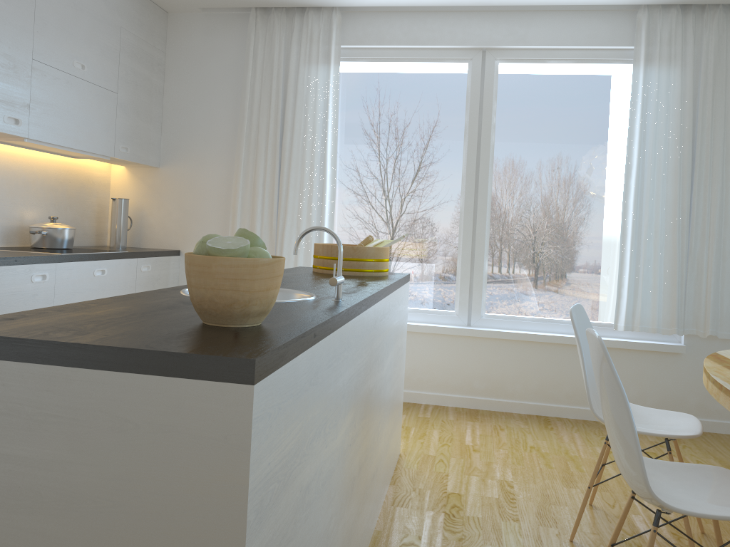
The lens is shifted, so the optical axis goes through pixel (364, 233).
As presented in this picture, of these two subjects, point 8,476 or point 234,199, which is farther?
point 234,199

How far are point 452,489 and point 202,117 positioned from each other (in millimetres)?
3108

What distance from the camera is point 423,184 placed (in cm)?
444

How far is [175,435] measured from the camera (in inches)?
38.8

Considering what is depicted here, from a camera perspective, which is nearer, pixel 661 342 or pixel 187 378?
pixel 187 378

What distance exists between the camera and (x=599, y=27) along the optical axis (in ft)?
13.6

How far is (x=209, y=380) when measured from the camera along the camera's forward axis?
38.4 inches

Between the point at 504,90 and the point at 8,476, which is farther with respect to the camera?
the point at 504,90

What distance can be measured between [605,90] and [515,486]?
2.66m

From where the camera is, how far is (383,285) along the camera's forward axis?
2.48 metres

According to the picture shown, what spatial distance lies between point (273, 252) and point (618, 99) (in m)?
2.57

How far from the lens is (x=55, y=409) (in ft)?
3.35

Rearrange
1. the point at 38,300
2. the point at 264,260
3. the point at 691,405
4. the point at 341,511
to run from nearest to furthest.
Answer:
the point at 264,260 < the point at 341,511 < the point at 38,300 < the point at 691,405

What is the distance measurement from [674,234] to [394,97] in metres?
2.05

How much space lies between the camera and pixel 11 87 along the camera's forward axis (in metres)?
3.16

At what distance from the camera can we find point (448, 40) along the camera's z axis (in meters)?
4.33

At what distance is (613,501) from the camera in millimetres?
2847

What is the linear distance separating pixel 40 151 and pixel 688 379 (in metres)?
4.28

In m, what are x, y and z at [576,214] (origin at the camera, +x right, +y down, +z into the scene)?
(1.43, -0.13, 4.27)

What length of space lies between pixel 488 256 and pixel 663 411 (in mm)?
1854

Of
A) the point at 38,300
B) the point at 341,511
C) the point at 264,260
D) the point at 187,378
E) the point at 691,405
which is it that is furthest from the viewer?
the point at 691,405

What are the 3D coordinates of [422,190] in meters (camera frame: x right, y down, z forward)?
(0.40, -0.30, 4.44)

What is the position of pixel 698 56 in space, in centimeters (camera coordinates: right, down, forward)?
(213, -113, 403)
